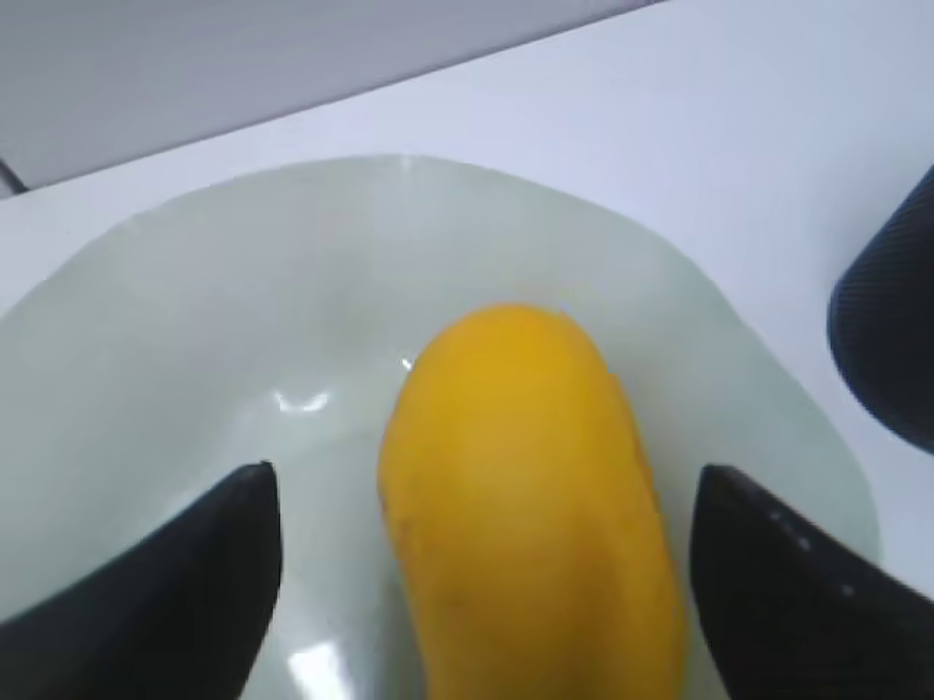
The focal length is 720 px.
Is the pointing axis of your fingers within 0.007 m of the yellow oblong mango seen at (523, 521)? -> No
